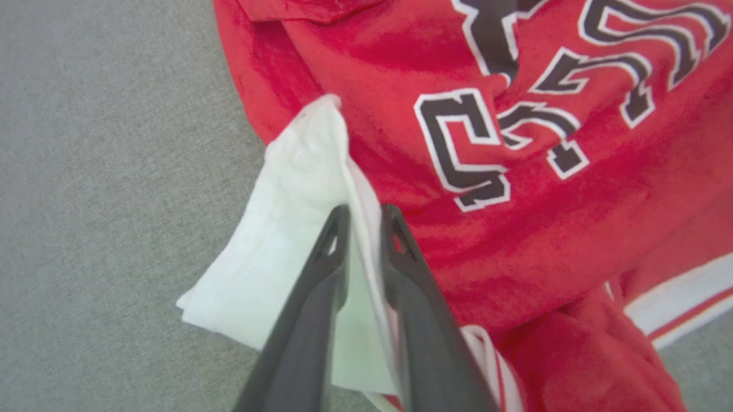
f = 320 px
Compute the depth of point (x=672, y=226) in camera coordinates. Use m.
Approx. 0.109 meters
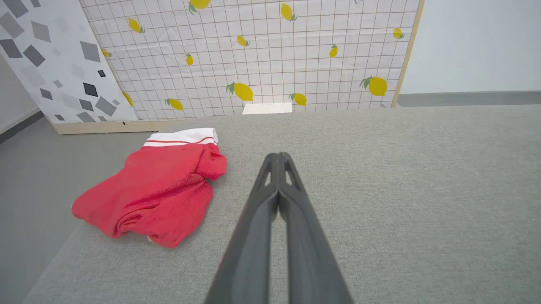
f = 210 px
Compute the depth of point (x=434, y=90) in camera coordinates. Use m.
Approx. 1.046 meters
